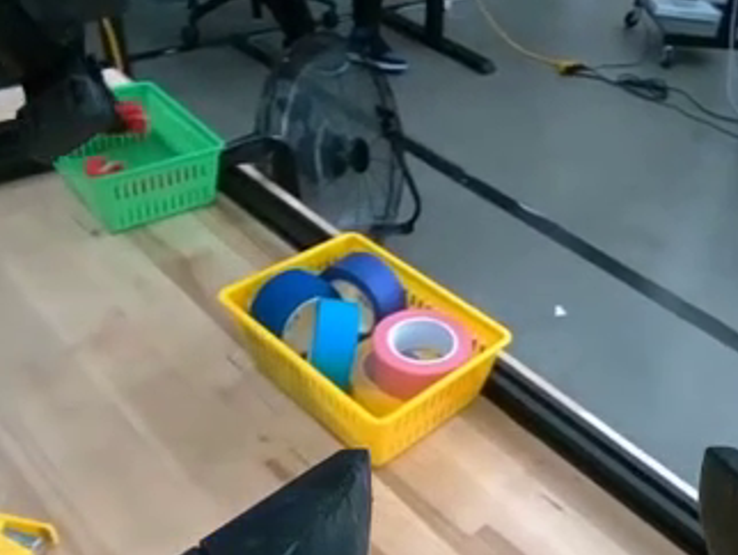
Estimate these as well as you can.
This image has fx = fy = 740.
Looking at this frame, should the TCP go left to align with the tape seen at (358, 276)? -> yes
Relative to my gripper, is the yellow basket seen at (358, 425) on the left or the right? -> Left!
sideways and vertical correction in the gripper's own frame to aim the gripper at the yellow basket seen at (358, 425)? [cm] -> It's 8 cm left and 13 cm down.
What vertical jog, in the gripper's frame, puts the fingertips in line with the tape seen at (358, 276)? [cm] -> You'd move 7 cm down.
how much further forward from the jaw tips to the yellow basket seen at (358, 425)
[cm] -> Roughly 27 cm.
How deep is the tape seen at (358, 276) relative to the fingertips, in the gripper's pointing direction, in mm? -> Close to 372 mm.
